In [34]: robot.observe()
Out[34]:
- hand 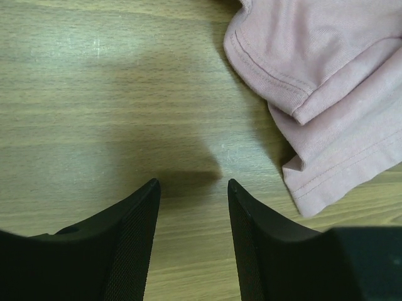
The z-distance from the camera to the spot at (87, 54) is 12 cm.
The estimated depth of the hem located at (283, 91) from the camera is 13 cm.
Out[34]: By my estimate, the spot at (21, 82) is 12 cm from the camera.
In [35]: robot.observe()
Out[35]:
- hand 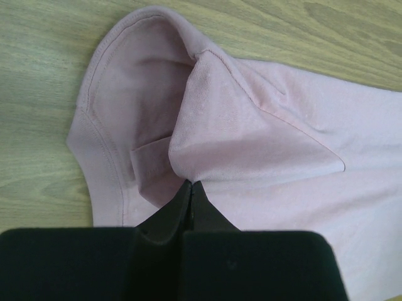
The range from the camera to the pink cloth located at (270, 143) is 22 cm.
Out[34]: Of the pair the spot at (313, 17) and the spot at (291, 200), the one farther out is the spot at (291, 200).
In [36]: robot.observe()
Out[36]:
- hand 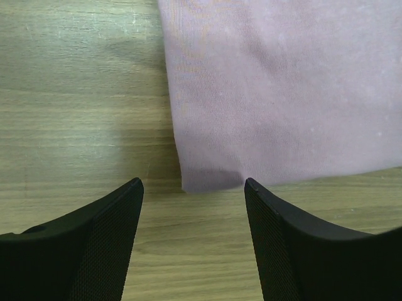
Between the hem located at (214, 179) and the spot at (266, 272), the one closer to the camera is the spot at (266, 272).
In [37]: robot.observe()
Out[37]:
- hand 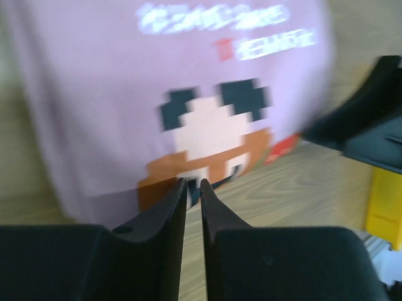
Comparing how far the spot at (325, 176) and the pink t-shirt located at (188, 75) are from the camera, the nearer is the pink t-shirt located at (188, 75).
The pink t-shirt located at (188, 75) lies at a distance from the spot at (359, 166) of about 42 cm.
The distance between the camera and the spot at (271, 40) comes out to 19 cm.
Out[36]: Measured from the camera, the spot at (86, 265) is 8 cm away.
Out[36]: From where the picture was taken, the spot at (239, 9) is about 13 cm away.
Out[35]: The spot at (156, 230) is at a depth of 7 cm.
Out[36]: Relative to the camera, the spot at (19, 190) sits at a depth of 15 cm.
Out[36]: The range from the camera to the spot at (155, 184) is 16 cm.
